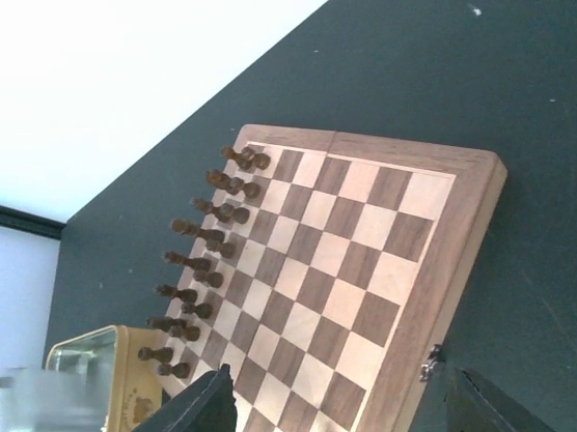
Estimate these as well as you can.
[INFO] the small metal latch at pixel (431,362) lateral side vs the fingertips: Right.
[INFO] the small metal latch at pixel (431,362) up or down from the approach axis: Down.
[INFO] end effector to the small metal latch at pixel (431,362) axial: 5 in.
